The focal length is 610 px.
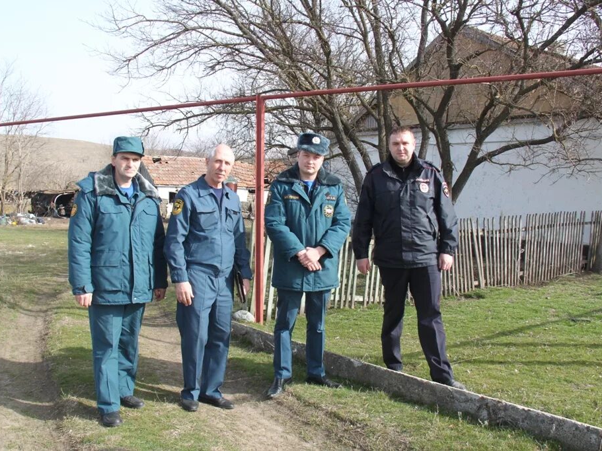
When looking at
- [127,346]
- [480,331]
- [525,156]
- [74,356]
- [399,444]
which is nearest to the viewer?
[399,444]

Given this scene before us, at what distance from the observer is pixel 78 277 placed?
154 inches

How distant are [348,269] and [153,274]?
5.63 meters

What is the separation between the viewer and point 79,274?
3.93 metres

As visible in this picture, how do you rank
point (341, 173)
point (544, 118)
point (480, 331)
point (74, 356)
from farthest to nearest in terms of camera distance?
point (341, 173)
point (544, 118)
point (480, 331)
point (74, 356)

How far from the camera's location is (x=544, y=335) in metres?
6.77

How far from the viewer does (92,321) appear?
411 cm

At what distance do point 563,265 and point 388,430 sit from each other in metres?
10.7

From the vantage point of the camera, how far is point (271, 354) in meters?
5.64

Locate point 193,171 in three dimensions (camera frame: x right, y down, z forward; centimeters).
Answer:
(-729, -369, 4130)

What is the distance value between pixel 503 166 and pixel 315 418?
546 inches

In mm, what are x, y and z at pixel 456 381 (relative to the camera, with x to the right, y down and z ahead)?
(1155, 1160, 4518)

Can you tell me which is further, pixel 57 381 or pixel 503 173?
pixel 503 173

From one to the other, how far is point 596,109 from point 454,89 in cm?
358

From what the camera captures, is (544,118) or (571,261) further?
(571,261)

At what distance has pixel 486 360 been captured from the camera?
5440 millimetres

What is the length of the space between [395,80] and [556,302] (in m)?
4.46

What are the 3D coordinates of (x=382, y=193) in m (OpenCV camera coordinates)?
(0.60, -0.24, 4.50)

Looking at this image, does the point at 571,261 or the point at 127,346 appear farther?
the point at 571,261

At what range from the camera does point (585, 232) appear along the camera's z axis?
14.0 meters

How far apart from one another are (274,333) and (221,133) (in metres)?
8.23

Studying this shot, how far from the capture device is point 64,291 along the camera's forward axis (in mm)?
9393

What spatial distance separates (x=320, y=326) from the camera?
4.61m
